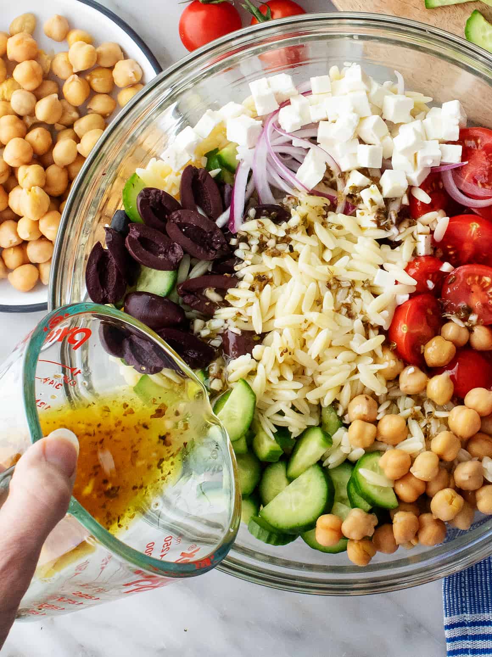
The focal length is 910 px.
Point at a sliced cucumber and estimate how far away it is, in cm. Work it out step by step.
Location: (300, 502)
Opposite edges: (272, 526), (328, 477)
Size in the image = sqrt((328 - 272)^2 + (526 - 477)^2) = 74 px
Physical size: about 2.9 cm
Depth = focal length * physical size / size in the image = 910 * 2.9 / 74 = 35.7 cm
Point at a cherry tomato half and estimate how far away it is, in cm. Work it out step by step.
Location: (415, 326)
Opposite edges: (404, 360), (426, 294)
Size in the image = sqrt((426 - 404)^2 + (360 - 294)^2) = 70 px
Physical size: about 2.8 cm
Depth = focal length * physical size / size in the image = 910 * 2.8 / 70 = 36.4 cm
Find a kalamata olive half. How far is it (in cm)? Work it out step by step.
Location: (197, 235)
Opposite edges: (169, 216), (227, 254)
Size in the image = sqrt((227 - 169)^2 + (254 - 216)^2) = 69 px
Physical size: about 2.8 cm
Depth = focal length * physical size / size in the image = 910 * 2.8 / 69 = 36.9 cm
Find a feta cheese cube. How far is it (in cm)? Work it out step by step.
Location: (312, 169)
Opposite edges: (306, 186), (318, 149)
Size in the image = sqrt((318 - 306)^2 + (186 - 149)^2) = 39 px
Physical size: about 1.6 cm
Depth = focal length * physical size / size in the image = 910 * 1.6 / 39 = 37.3 cm
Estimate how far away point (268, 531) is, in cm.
36.2
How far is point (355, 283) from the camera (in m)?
0.368
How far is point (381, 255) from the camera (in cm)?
36.8
